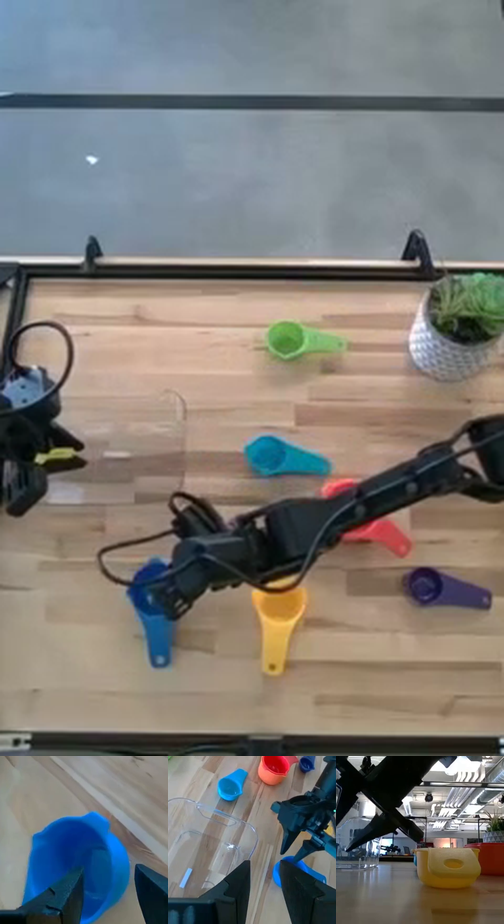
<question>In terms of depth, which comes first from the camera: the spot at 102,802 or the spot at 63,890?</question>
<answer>the spot at 63,890</answer>
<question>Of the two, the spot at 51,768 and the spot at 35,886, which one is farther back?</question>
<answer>the spot at 51,768</answer>
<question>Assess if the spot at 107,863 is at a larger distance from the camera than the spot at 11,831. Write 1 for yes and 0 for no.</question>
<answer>0</answer>
